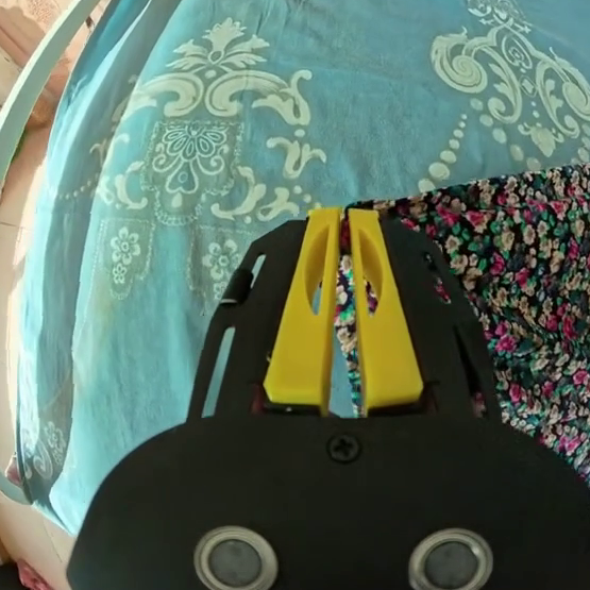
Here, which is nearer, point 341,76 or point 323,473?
point 323,473

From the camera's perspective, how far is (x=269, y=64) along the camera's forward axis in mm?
420

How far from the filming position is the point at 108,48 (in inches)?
18.28

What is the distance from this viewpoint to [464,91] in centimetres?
37.8

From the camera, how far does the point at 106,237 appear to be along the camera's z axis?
1.370 feet

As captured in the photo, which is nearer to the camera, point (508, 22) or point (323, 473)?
point (323, 473)

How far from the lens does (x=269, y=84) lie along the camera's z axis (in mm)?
417

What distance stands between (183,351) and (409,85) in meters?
0.541

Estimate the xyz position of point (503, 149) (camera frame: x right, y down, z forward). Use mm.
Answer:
(340, -225, 367)

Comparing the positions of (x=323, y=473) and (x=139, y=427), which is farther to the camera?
(x=139, y=427)

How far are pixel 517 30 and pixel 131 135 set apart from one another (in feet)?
2.757

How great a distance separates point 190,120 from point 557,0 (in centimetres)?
101.3

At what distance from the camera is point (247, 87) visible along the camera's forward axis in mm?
420

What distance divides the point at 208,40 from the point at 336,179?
40.3 cm

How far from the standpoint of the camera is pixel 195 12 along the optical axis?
44.8 centimetres

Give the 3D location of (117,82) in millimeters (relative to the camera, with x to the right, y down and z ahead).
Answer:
(-387, -397, 454)

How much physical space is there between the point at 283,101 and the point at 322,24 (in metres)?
0.211

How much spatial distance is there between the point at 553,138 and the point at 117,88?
85.6 centimetres

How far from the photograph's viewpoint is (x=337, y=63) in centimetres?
40.7

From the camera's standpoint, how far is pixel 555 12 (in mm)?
320

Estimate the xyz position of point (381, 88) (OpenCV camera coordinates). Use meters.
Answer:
(0.136, -0.336, 0.397)
